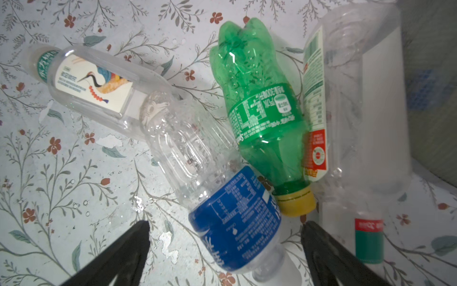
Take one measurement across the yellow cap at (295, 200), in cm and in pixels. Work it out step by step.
Physical size ≈ 1.7 cm
Opposite edges: (293, 192), (299, 215)
Apparent size = √((299 − 293)² + (215 − 192)²) = 24 px
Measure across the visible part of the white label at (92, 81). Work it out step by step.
Physical size ≈ 2.9 cm
Opposite edges: (85, 100), (99, 67)
Apparent size = √((99 − 85)² + (100 − 67)²) = 36 px
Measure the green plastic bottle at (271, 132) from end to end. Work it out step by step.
Physical size ≈ 15.5 cm
Opposite edges: (234, 23), (300, 215)
Apparent size = √((300 − 234)² + (215 − 23)²) = 203 px
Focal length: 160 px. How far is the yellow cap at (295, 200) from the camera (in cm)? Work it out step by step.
Depth = focal length × physical size / apparent size = 160 × 1.7 / 24 = 11.3 cm
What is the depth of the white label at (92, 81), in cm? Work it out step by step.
Depth = focal length × physical size / apparent size = 160 × 2.9 / 36 = 12.9 cm
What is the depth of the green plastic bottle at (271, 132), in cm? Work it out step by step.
Depth = focal length × physical size / apparent size = 160 × 15.5 / 203 = 12.2 cm
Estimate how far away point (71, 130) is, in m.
0.196
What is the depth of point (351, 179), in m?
0.108
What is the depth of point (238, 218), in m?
0.105
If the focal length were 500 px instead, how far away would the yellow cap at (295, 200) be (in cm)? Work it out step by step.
Depth = focal length × physical size / apparent size = 500 × 1.7 / 24 = 35.4 cm
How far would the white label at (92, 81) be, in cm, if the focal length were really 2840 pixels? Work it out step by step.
Depth = focal length × physical size / apparent size = 2840 × 2.9 / 36 = 228.8 cm
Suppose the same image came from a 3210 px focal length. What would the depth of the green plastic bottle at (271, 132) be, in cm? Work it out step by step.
Depth = focal length × physical size / apparent size = 3210 × 15.5 / 203 = 245.1 cm
